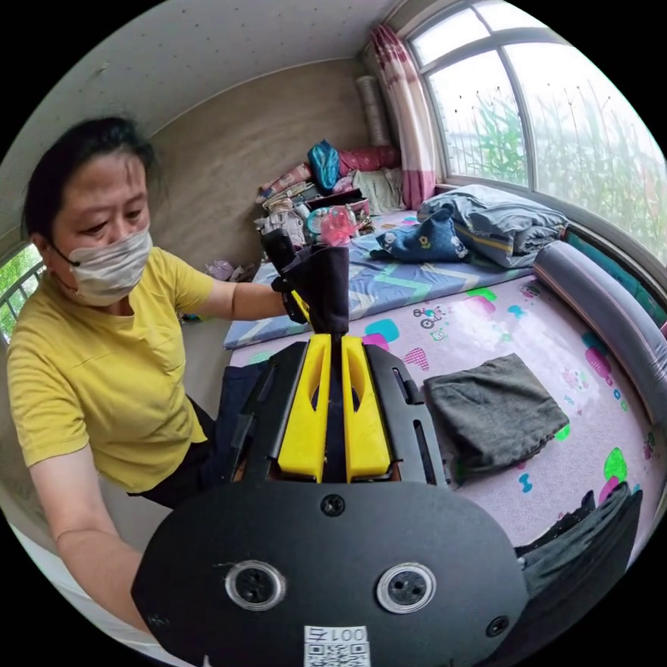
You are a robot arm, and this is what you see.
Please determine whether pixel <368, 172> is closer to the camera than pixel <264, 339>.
nope

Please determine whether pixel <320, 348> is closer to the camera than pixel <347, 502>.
nope

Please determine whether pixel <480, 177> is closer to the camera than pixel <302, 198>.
yep

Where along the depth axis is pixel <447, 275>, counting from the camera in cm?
97.7 cm

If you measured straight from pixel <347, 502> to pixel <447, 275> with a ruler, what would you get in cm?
114.6 cm

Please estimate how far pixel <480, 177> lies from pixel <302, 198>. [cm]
189.7 cm

